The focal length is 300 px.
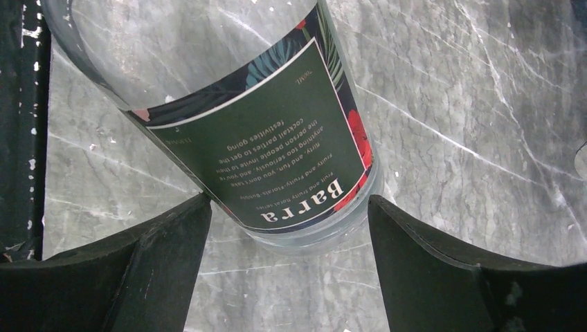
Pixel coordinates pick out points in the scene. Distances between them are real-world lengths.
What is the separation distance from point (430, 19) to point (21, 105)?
1.009ft

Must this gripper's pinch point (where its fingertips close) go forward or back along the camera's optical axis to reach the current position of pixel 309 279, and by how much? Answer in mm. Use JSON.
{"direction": "forward", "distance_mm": 83}

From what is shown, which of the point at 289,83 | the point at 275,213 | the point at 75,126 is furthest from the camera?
the point at 75,126

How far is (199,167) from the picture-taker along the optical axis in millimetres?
105

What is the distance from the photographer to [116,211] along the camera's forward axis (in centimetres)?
20.0

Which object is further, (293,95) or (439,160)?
(439,160)

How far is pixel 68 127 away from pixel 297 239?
17.0 centimetres

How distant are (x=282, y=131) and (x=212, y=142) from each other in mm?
23

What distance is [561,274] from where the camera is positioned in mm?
42

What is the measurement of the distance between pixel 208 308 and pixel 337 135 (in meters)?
0.173

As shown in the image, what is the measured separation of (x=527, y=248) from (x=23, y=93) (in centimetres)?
42.1

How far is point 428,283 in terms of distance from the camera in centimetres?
8.0

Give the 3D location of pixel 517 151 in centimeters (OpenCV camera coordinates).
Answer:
(20.5, -1.2, 27.9)

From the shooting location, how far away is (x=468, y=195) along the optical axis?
0.267 metres

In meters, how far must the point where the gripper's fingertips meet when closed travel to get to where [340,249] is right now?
0.108

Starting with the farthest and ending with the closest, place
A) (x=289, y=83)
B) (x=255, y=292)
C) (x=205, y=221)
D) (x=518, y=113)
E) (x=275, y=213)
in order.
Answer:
(x=518, y=113) > (x=255, y=292) > (x=205, y=221) > (x=275, y=213) > (x=289, y=83)

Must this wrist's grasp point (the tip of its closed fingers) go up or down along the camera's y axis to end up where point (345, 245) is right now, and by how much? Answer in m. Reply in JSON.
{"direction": "down", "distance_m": 0.046}

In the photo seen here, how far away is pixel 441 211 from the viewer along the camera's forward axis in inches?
10.25

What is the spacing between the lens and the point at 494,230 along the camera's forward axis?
27.4 cm

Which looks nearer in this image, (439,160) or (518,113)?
(439,160)

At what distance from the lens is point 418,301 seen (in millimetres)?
86

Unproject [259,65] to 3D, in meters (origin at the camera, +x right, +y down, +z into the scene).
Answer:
(-0.011, -0.028, 0.085)

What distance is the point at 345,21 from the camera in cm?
23.7

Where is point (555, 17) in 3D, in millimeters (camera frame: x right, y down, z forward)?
(249, -142, 288)

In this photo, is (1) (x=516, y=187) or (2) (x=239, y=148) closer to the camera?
(2) (x=239, y=148)

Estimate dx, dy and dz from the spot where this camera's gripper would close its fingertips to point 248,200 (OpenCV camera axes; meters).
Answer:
(-0.013, -0.005, -0.034)
